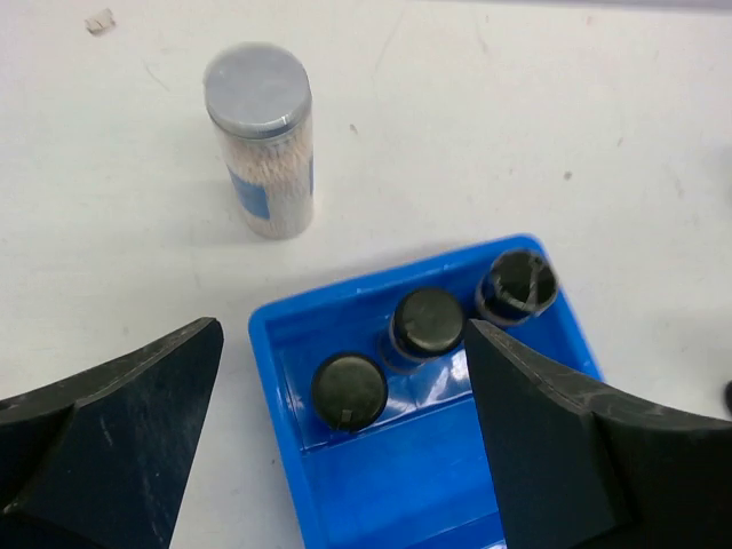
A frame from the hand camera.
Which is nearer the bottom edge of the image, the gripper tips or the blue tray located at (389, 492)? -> the blue tray located at (389, 492)
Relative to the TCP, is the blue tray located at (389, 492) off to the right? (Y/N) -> Y
